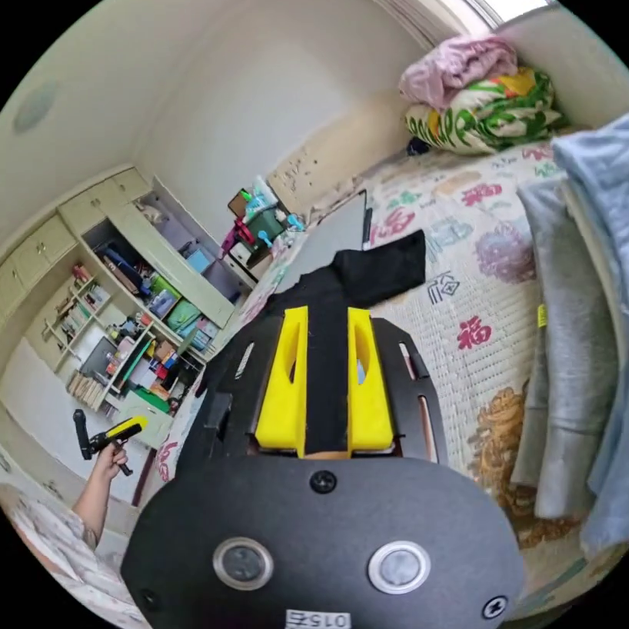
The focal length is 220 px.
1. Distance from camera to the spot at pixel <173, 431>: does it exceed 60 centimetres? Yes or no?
yes
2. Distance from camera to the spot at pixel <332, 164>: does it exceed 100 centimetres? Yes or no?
yes
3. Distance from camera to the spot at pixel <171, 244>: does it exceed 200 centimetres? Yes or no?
yes
